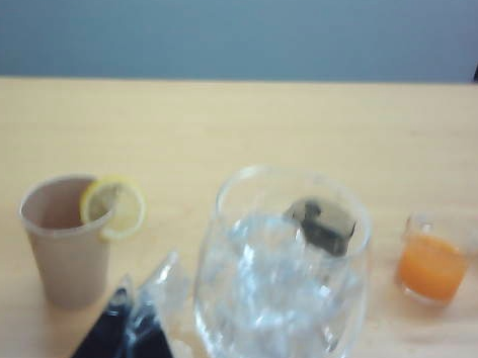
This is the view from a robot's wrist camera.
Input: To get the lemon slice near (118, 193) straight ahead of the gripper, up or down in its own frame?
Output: down
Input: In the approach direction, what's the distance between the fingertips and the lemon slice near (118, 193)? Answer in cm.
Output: 22.2
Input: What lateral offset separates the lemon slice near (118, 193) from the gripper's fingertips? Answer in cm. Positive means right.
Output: -3.7
